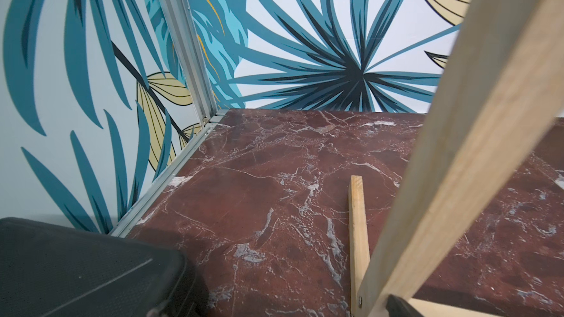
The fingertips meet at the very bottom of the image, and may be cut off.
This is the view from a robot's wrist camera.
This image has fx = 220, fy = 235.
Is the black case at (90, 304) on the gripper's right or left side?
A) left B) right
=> A) left
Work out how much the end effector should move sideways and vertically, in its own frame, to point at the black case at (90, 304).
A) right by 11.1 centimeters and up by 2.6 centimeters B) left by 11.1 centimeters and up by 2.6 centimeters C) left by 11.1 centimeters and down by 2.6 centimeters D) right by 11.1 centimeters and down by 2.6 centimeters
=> C) left by 11.1 centimeters and down by 2.6 centimeters
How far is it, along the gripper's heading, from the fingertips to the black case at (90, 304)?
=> 2.0 centimeters
